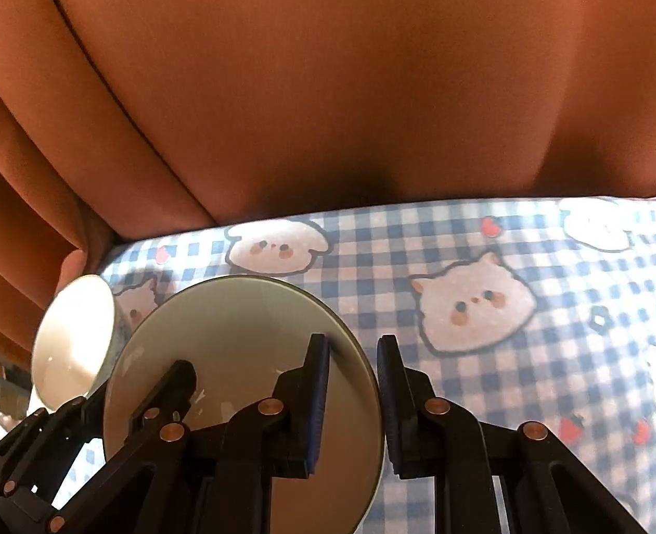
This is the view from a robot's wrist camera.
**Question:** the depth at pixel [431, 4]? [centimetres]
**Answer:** about 14.0 cm

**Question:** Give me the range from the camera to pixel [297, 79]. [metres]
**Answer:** about 0.193 m

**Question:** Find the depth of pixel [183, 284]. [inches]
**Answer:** about 11.6 in

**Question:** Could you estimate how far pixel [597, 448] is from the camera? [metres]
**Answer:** about 0.144 m

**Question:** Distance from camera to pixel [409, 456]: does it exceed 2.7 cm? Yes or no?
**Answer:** yes

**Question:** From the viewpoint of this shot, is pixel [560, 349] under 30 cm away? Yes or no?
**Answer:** yes

